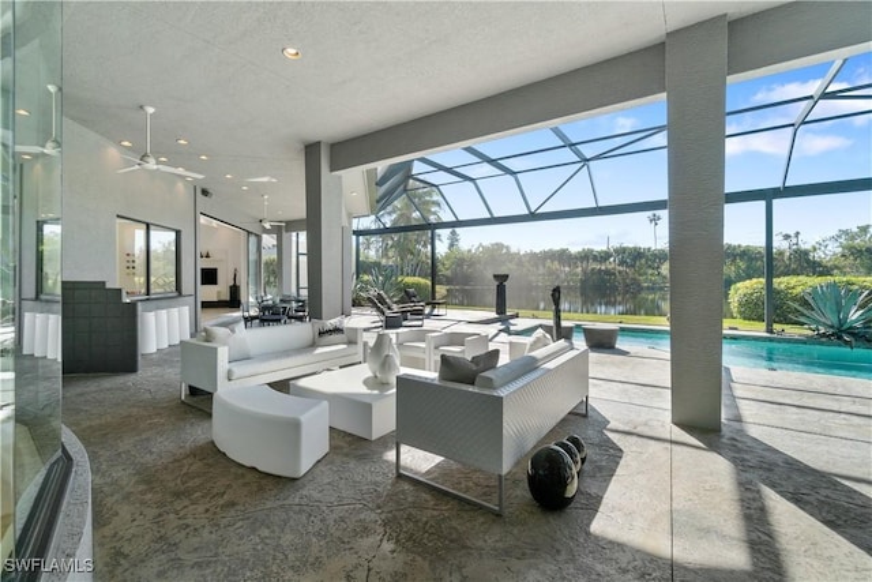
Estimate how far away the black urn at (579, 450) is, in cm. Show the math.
Endpoints: (568, 435), (584, 465)
Actual size ≈ 22.3 cm
Apparent size = √((584 − 568)² + (465 − 435)²) = 34 px
Focal length ≈ 390 px
Distance = focal length × actual size ÷ apparent size = 390 × 22.3 ÷ 34 = 255.8 cm
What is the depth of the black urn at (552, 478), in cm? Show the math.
Endpoints: (552, 444), (552, 510)
Actual size ≈ 37.6 cm
Apparent size = 510 − 444 = 66 px
Distance = focal length × actual size ÷ apparent size = 390 × 37.6 ÷ 66 = 222.2 cm
